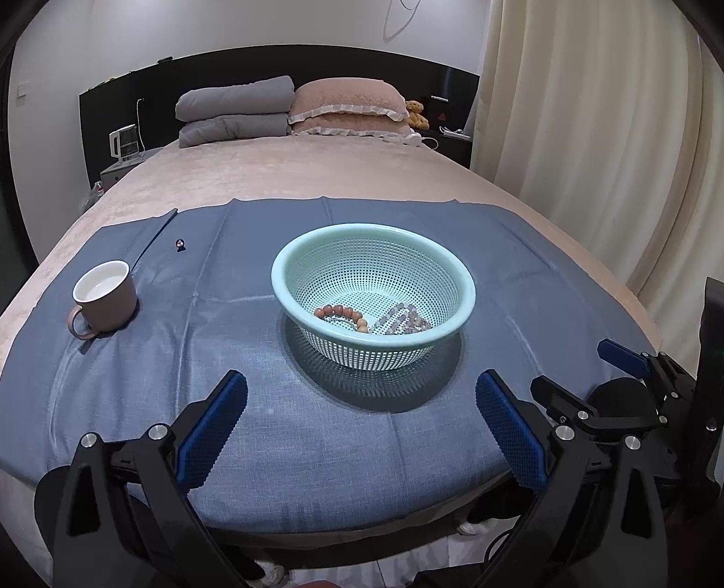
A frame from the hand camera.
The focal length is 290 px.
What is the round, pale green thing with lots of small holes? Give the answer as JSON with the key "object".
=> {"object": "plastic colander basket"}
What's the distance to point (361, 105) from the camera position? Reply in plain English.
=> From the lens, point (361, 105) is about 116.3 centimetres away.
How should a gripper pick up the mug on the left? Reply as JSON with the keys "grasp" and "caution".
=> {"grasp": "close gently on the handle or around the body", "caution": "keep it upright in case there is something in it"}
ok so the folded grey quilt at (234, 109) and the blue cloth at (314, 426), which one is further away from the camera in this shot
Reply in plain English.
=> Depth comparison of the folded grey quilt at (234, 109) and the blue cloth at (314, 426): the farther is the folded grey quilt.
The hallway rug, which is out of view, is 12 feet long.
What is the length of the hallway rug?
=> The hallway rug is 12 feet long.
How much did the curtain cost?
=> Can't tell from the photo.
